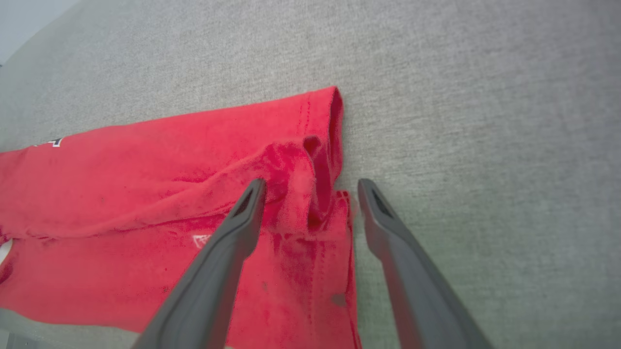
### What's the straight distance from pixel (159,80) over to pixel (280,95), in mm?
110

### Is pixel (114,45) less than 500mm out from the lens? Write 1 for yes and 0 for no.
1

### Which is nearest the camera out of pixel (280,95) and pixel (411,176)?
pixel (411,176)

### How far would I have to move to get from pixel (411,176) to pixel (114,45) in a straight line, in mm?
297

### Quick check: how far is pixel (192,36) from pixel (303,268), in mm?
189

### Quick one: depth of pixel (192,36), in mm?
182

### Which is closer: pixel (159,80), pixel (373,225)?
pixel (373,225)

